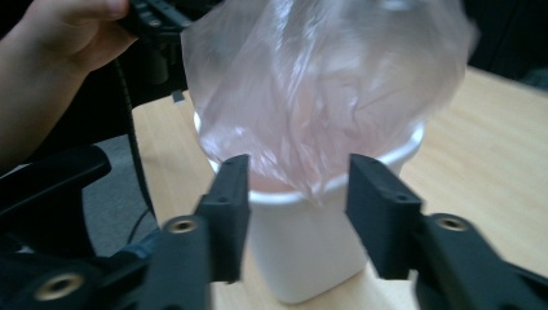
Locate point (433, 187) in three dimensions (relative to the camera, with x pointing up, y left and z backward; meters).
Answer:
(-0.039, -0.187, -0.326)

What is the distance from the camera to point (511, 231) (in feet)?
0.904

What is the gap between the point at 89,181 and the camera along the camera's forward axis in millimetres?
392

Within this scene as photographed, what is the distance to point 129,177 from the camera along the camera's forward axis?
4.318ft

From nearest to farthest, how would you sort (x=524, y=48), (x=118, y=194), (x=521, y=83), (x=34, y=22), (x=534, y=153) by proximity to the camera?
(x=34, y=22)
(x=534, y=153)
(x=118, y=194)
(x=524, y=48)
(x=521, y=83)

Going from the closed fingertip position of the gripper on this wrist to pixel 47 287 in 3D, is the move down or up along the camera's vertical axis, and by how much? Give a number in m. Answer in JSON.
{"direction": "down", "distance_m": 0.018}

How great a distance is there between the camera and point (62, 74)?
0.907 feet

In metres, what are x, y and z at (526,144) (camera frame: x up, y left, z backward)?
(0.014, -0.332, -0.366)

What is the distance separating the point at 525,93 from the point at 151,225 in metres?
1.157

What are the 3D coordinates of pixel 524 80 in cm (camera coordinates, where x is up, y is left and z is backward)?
(43.1, -145.6, -162.2)

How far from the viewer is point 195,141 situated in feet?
1.440

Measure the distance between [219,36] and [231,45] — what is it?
0.038ft

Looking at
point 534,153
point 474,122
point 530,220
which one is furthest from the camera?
point 474,122

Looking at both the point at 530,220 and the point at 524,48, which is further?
the point at 524,48

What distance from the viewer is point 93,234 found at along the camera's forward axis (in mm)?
1094

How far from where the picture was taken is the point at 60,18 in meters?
0.230

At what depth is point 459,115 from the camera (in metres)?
0.425

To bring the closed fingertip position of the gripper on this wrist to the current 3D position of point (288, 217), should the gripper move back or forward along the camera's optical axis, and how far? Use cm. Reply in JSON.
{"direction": "forward", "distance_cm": 4.3}

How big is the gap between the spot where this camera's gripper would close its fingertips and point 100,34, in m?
0.253

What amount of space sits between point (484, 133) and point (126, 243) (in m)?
1.136

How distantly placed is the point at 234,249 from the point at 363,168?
48 millimetres

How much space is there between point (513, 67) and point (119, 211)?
2.095 meters

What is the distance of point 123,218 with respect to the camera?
3.732 feet

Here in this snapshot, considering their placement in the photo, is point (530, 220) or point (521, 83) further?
point (521, 83)

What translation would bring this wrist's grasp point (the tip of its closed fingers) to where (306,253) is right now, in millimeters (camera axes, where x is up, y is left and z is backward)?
(-60, -14, -77)

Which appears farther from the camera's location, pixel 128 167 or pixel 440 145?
pixel 128 167
